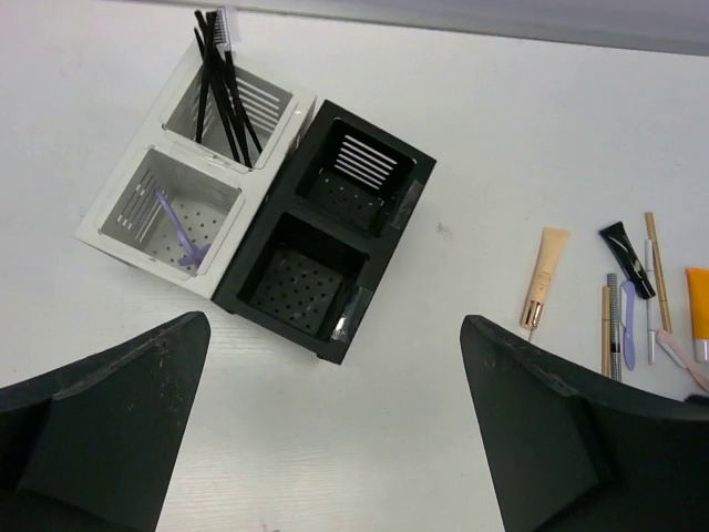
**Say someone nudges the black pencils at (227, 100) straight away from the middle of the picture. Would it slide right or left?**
left

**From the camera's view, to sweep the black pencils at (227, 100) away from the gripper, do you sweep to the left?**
yes

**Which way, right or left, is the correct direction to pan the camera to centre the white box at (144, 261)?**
left

